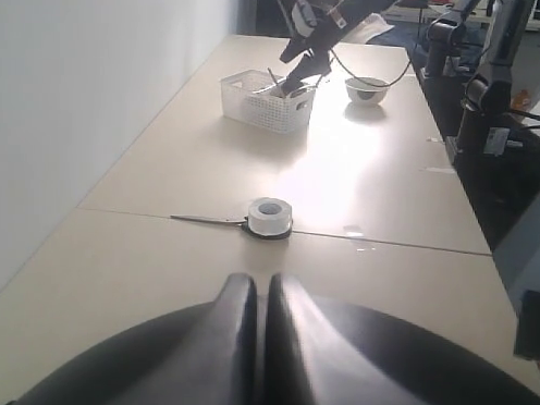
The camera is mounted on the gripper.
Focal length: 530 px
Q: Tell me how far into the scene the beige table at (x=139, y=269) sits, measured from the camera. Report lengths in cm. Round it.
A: The beige table at (x=139, y=269) sits about 65 cm away.
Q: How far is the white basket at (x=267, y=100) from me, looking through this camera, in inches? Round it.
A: That's 41 in.
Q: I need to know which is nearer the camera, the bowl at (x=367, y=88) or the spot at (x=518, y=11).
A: The spot at (x=518, y=11) is nearer.
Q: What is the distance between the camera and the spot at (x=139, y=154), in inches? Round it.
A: The depth is 36 in.
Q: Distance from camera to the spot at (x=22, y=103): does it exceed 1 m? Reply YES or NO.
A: NO
